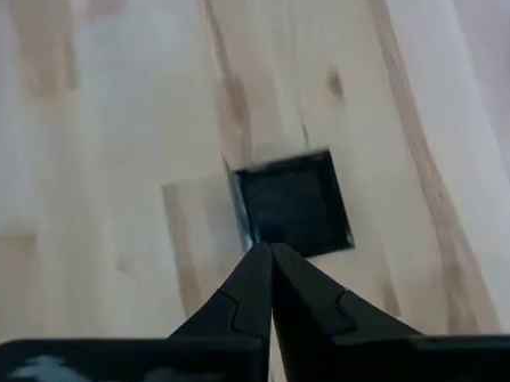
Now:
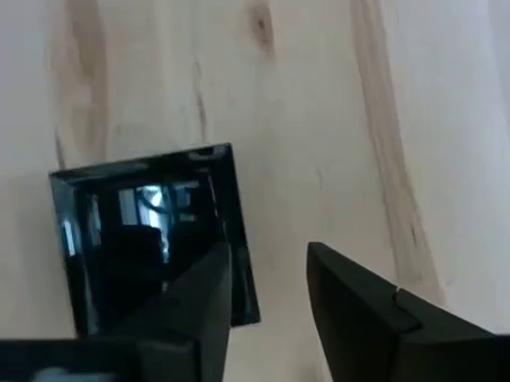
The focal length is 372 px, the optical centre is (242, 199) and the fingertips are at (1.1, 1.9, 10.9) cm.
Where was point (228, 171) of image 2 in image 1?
[328, 164]
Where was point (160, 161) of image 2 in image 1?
[285, 163]
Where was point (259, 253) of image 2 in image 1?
[350, 208]
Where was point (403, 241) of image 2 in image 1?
[434, 199]
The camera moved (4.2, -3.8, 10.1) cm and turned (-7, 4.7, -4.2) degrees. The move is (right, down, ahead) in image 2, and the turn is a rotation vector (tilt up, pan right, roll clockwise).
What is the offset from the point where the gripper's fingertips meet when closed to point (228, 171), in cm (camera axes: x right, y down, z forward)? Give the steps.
In image 1: (328, 164)
Lens distortion: small
With the camera's turn undone = (328, 164) rotated by (7, -4.7, 4.2) degrees = (302, 124)
Shift in x = 302 − 228 = 74 px
Pixels from centre = 302 − 242 = 60 px
Depth = (focal length × move right − pixels from centre × move ahead) / shift = (372 × 4.2 − 60 × 10.1) / 74 = (1562.4 − 606) / 74 = 956.4 / 74 = 12.9 cm
Right of the camera = (x − centre x) × depth / focal length = (228 − 242) × 12.9 / 372 = -0.5 cm
Down from the camera = (y − centre y) × depth / focal length = (171 − 199) × 12.9 / 372 = -1.0 cm
From the fingertips = (right, down, depth) − fingertips = (-0.5, -1.0, 12.9) − (1.1, 1.9, 10.9) = (-1.6, -2.9, 2.0) cm
Between the fingers? no
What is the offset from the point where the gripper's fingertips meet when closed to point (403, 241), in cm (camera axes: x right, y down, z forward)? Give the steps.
In image 1: (434, 199)
Lens distortion: small
With the camera's turn undone = (434, 199) rotated by (7, -4.7, 4.2) degrees = (399, 167)
Shift in y = 167 − 241 = -74 px
Pixels from centre = 167 − 199 = -32 px
Depth = (focal length × move down − pixels from centre × move ahead) / shift = (372 × (-3.8) − (-32) × 10.1) / (-74) = (-1413.6 − (-323.2)) / (-74) = -1090.4 / (-74) = 14.7 cm
Right of the camera = (x − centre x) × depth / focal length = (403 − 242) × 14.7 / 372 = 6.4 cm
Down from the camera = (y − centre y) × depth / focal length = (241 − 199) × 14.7 / 372 = 1.7 cm
From the fingertips = (right, down, depth) − fingertips = (6.4, 1.7, 14.7) − (1.1, 1.9, 10.9) = (5.3, -0.2, 3.8) cm
Between the fingers? no
